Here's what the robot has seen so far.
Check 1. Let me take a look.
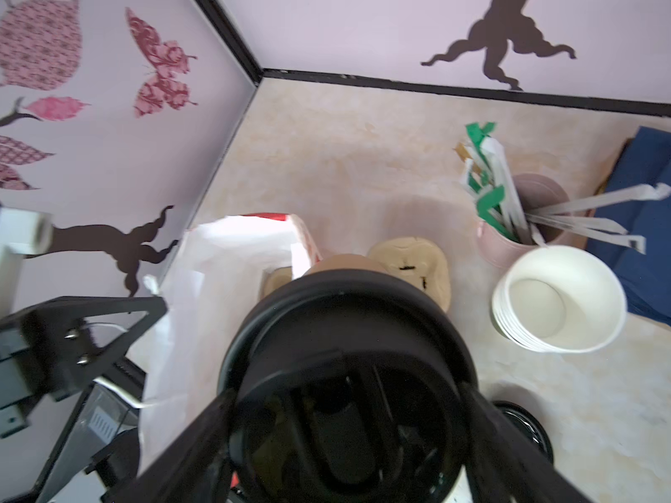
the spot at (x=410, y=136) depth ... 547mm
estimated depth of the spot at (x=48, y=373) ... 223mm
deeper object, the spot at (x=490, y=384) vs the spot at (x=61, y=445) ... the spot at (x=61, y=445)
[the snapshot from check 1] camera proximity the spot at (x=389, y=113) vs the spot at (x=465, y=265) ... the spot at (x=465, y=265)
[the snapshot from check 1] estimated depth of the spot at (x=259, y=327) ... 96mm
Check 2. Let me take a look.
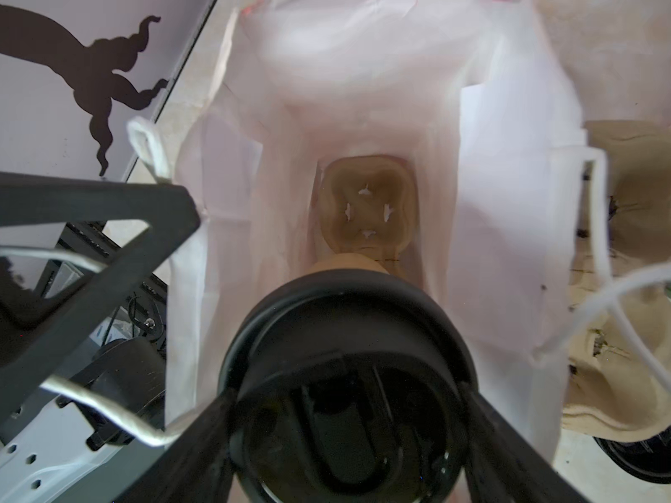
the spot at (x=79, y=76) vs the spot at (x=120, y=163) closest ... the spot at (x=79, y=76)
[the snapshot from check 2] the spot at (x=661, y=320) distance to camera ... 207mm
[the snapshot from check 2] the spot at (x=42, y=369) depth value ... 88mm
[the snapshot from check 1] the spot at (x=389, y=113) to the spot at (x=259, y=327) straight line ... 581mm
